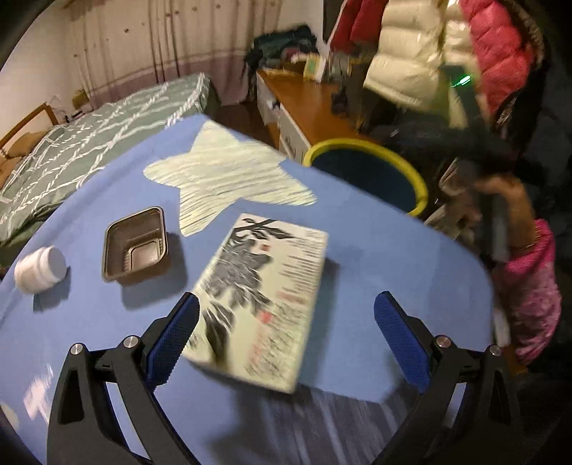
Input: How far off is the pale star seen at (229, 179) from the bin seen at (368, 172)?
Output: 343 mm.
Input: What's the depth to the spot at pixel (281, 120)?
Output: 1026 mm.
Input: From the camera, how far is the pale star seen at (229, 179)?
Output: 240 mm.
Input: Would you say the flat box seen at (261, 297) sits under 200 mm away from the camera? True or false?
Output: True.
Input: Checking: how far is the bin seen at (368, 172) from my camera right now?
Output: 457 mm.
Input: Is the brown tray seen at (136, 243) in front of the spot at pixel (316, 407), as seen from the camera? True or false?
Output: False.
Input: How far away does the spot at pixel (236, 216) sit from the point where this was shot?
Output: 207 mm.
